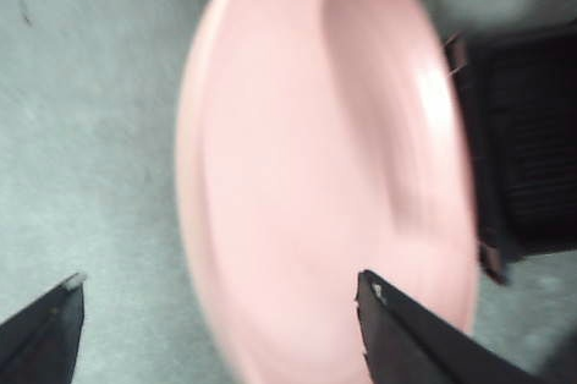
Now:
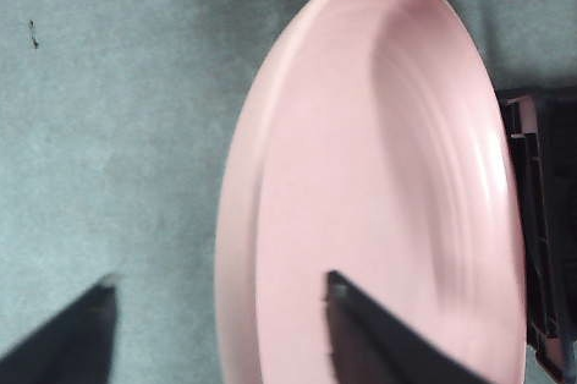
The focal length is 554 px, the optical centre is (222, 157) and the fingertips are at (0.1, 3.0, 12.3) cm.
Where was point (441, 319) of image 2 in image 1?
[398, 243]
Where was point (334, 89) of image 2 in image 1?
[287, 33]
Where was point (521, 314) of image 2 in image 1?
[471, 237]
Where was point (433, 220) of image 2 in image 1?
[387, 158]
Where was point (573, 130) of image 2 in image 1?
[510, 72]
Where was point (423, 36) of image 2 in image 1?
out of view
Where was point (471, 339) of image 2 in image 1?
[426, 261]
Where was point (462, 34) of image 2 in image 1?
out of view
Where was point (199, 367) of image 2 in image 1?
[188, 306]
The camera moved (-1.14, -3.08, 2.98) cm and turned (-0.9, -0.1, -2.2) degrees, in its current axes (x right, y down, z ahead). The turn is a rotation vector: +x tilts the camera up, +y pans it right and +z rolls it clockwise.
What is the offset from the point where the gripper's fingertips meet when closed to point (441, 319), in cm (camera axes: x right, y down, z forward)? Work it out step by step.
In image 1: (398, 243)
Lens distortion: small
With the camera's turn undone = (398, 243) rotated by (0.9, 0.1, 2.2) degrees = (395, 241)
Shift in y = 241 − 319 = -78 px
Pixels from centre = 241 − 157 = 84 px
Depth = (focal length × move down − pixels from centre × move ahead) / shift = (554 × (-3.08) − 84 × 2.98) / (-78) = (-1706.32 − 250.32) / (-78) = -1956.64 / (-78) = 25.1 cm
Right of the camera = (x − centre x) × depth / focal length = (441 − 222) × 25.1 / 554 = 9.9 cm
Down from the camera = (y − centre y) × depth / focal length = (319 − 157) × 25.1 / 554 = 7.3 cm
Offset = (right, down, depth) − fingertips = (9.9, 7.3, 25.1) − (0.1, 3.0, 12.3) = (9.8, 4.3, 12.8) cm
Between the fingers? no
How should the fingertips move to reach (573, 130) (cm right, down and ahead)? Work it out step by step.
In image 1: (510, 72)
Lens distortion: small
With the camera's turn undone = (510, 72) rotated by (0.9, 0.1, 2.2) degrees = (515, 74)
Shift in x = 515 − 573 = -58 px
Pixels from centre = 515 − 222 = 293 px
Depth = (focal length × move right − pixels from centre × move ahead) / shift = (554 × (-1.14) − 293 × 2.98) / (-58) = (-631.56 − 873.14) / (-58) = -1504.7 / (-58) = 25.9 cm
Right of the camera = (x − centre x) × depth / focal length = (573 − 222) × 25.9 / 554 = 16.4 cm
Down from the camera = (y − centre y) × depth / focal length = (130 − 157) × 25.9 / 554 = -1.3 cm
Offset = (right, down, depth) − fingertips = (16.4, -1.3, 25.9) − (0.1, 3.0, 12.3) = (16.3, -4.3, 13.6) cm
Between the fingers? no
